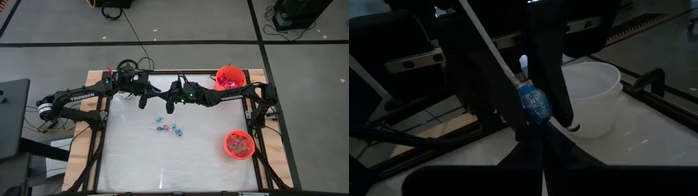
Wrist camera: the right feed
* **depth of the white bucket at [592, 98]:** 0.30 metres.
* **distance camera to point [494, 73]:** 0.10 metres.
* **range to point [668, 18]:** 2.85 metres.
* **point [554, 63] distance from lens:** 0.11 metres.
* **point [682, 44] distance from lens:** 2.13 metres.
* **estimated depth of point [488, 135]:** 0.50 metres.
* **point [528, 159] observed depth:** 0.06 metres.
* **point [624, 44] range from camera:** 2.66 metres.
